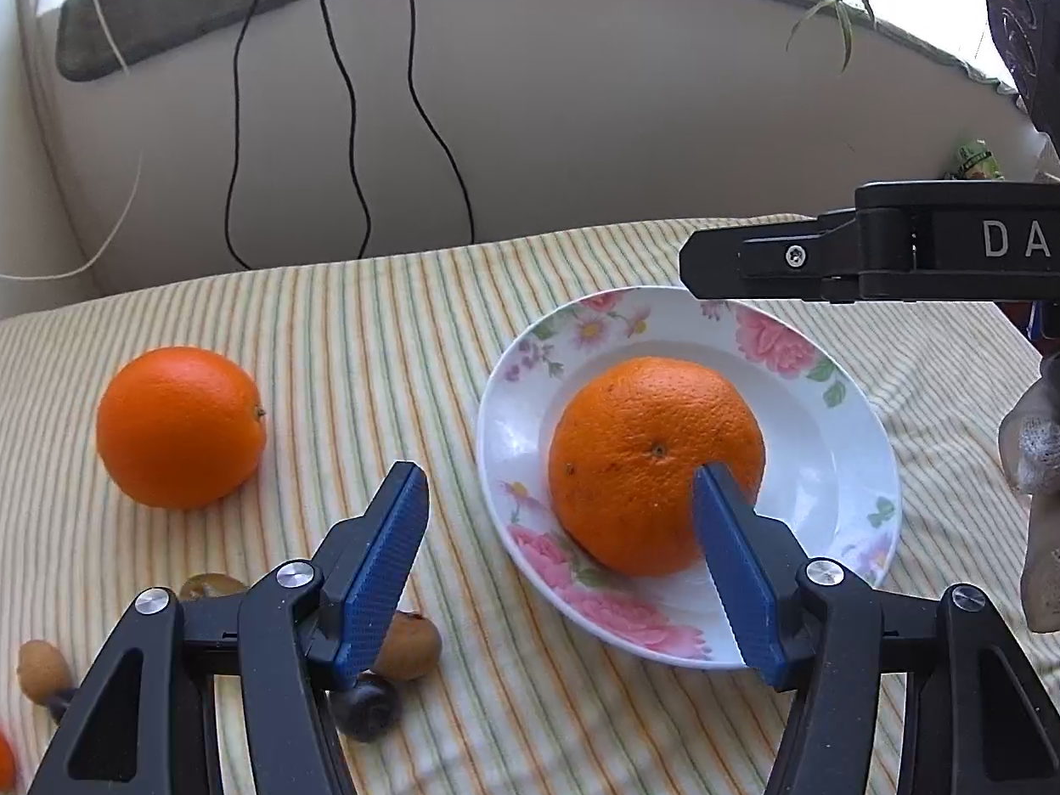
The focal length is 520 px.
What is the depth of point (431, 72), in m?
0.379
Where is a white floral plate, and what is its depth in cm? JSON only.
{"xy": [831, 482], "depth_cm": 20.2}
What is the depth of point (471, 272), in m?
0.300
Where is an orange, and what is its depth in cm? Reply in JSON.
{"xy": [634, 436], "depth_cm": 15.5}
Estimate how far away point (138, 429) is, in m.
0.143
